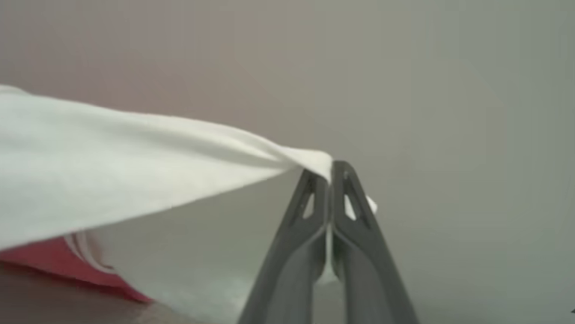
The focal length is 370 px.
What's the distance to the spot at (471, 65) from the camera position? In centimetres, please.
Estimated at 24.9 centimetres.
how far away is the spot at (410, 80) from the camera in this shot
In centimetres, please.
Approximately 26.5 centimetres.
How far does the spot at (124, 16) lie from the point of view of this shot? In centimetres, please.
Estimated at 28.0 centimetres.
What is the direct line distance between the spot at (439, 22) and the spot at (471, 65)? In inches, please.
Just about 1.6 inches.
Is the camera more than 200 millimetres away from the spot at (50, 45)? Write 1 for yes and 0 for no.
1
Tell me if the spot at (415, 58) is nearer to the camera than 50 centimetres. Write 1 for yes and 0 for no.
1
